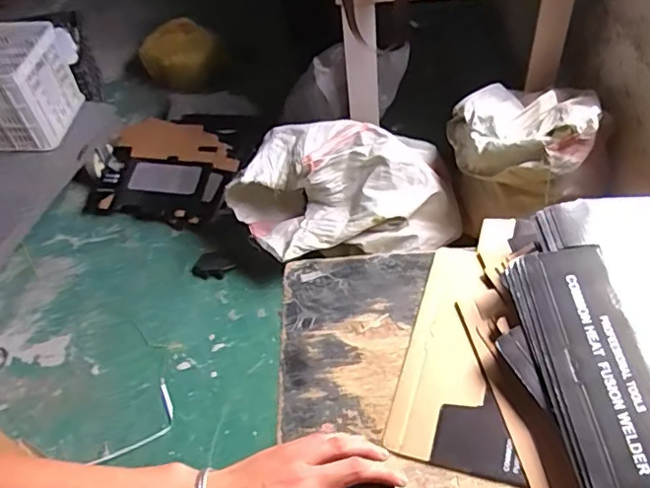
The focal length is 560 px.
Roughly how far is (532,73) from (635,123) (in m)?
0.432

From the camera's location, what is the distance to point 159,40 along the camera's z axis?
2.660 metres

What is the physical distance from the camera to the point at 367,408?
0.689 metres

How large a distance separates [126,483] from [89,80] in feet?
7.523

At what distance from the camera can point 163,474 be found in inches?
16.66

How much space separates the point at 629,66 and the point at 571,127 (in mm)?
357

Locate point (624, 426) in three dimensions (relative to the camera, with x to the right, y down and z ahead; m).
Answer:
(0.330, 0.201, 0.581)

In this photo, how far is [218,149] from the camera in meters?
2.188

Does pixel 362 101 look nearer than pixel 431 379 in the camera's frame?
No

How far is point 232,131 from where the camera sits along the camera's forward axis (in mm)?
2225

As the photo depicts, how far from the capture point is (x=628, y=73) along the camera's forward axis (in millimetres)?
1510

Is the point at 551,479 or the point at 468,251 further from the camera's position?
the point at 468,251

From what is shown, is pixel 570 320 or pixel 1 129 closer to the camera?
pixel 570 320

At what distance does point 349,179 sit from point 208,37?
122.7 centimetres

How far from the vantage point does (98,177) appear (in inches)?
86.72

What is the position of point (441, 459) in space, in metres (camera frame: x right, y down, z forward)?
(0.137, 0.254, 0.634)

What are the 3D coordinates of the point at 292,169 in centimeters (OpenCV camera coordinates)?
(-8.9, -21.5, 168.8)

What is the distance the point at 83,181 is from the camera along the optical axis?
2208mm

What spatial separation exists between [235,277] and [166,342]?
0.968ft

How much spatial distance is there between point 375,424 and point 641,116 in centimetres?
124.1

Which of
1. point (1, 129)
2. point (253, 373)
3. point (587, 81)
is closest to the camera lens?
point (253, 373)

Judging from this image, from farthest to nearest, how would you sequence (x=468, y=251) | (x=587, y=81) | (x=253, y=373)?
(x=587, y=81) → (x=253, y=373) → (x=468, y=251)

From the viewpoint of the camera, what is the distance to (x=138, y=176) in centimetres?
219.2
